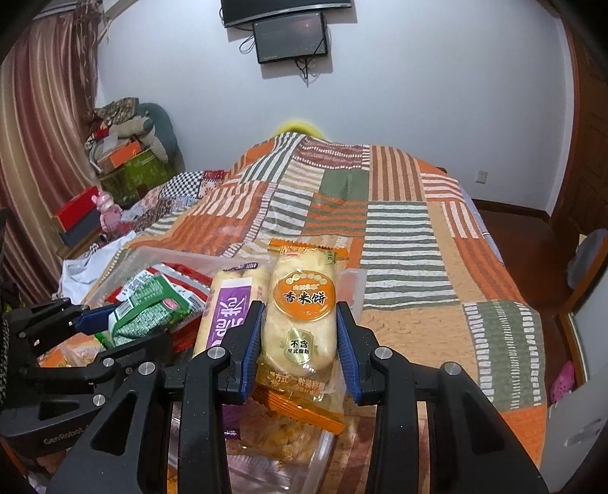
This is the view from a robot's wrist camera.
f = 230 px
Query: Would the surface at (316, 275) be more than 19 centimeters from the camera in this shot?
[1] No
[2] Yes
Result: [1]
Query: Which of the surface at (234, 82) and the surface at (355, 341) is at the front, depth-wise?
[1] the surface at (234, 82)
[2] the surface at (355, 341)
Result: [2]
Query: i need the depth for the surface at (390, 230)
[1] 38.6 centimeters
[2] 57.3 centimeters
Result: [1]
